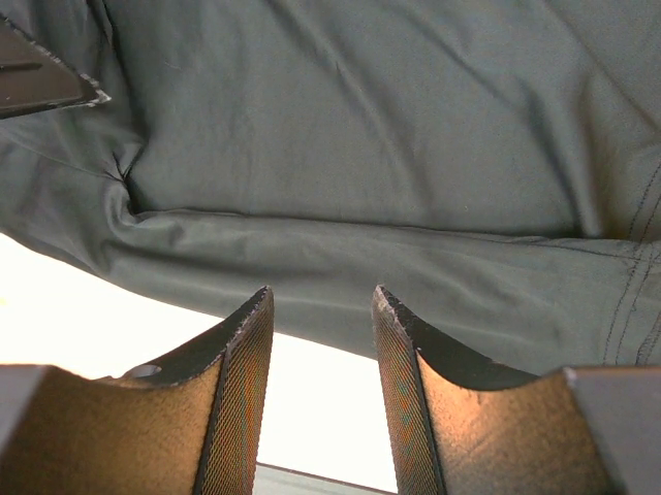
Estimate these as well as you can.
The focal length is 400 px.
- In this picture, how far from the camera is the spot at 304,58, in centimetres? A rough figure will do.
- 25cm
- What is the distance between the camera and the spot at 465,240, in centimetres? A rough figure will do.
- 25cm
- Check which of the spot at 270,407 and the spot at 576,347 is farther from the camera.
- the spot at 270,407
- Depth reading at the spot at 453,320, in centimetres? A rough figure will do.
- 27cm
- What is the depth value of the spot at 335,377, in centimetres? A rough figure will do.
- 30cm
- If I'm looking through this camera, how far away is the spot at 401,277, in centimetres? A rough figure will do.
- 27cm
